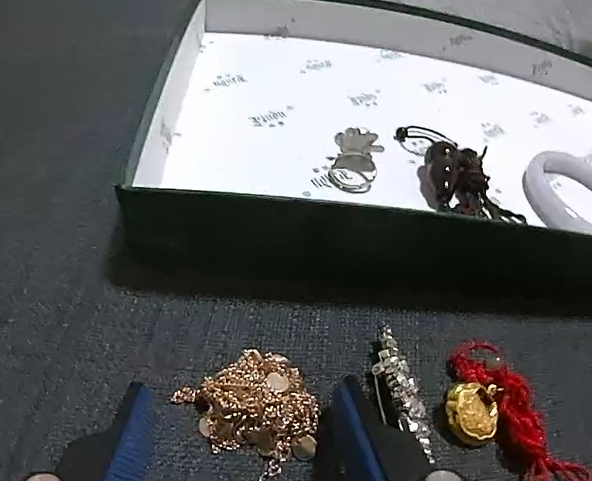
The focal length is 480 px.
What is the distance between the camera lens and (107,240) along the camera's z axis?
6.25 inches

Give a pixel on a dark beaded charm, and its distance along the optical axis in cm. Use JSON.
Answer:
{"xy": [452, 171], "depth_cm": 19.2}

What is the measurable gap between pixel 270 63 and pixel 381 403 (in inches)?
8.00

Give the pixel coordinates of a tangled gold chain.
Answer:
(251, 407)

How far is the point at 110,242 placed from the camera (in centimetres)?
15.8

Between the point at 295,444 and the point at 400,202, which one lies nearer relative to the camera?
the point at 295,444

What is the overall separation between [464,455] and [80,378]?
11.4 cm

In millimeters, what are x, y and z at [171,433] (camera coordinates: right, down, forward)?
(-32, 51, 115)

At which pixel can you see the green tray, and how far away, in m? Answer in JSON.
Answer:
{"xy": [432, 252], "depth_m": 0.146}

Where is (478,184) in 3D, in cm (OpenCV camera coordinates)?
(8.0, -2.5, 19.5)

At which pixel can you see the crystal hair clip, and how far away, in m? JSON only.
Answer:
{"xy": [402, 391], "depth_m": 0.125}

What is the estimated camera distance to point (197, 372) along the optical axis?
0.129 meters

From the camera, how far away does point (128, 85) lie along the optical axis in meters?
0.241

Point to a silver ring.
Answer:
[351,179]

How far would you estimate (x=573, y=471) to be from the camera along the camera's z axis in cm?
11.9

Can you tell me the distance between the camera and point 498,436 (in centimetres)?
12.6

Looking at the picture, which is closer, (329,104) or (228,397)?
(228,397)

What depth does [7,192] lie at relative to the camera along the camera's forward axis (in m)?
0.171

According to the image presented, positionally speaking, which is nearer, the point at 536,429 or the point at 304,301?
the point at 536,429

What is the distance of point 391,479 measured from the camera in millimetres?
75

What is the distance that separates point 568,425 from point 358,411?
88 mm

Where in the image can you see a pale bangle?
(580, 194)

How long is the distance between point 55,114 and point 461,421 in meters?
0.227
